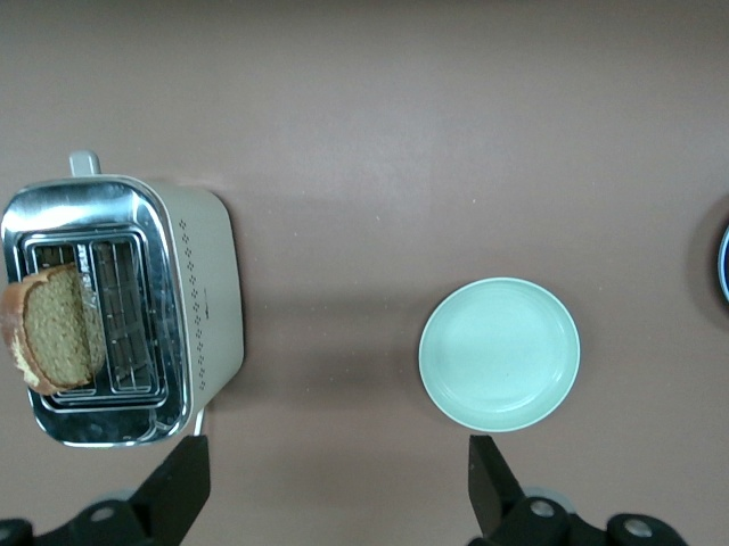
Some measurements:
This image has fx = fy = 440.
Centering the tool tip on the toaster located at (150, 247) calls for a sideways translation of 17.7 cm to the left.
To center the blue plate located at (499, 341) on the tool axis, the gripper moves 17.7 cm to the right and 5.4 cm down.
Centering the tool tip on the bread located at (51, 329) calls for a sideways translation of 25.5 cm to the left.
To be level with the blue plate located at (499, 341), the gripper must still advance 39.4 cm.
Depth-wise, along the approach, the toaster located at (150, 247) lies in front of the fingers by 22.1 cm.
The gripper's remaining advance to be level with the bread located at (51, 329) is 20.3 cm.
